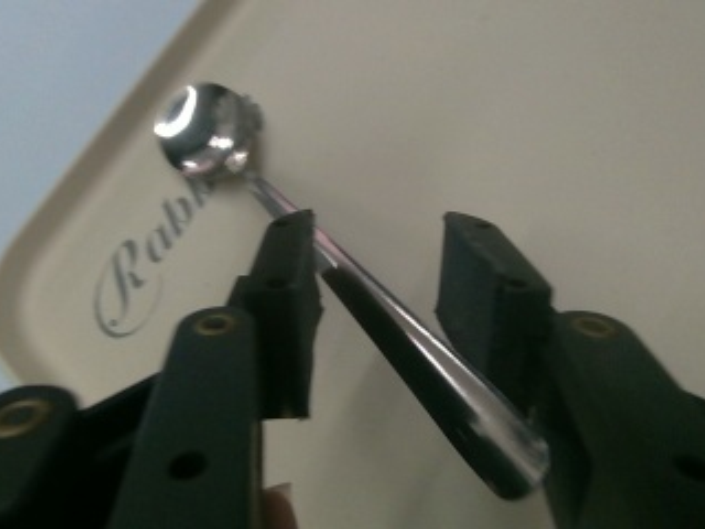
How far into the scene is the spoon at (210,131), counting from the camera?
About 16.9 centimeters.

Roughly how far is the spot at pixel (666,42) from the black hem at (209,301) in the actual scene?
No black hem in view, so I can't say.

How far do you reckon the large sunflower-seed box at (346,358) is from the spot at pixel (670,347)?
No large sunflower-seed box in view, so I can't say.

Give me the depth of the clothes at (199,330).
No clothes in view, so I can't say.

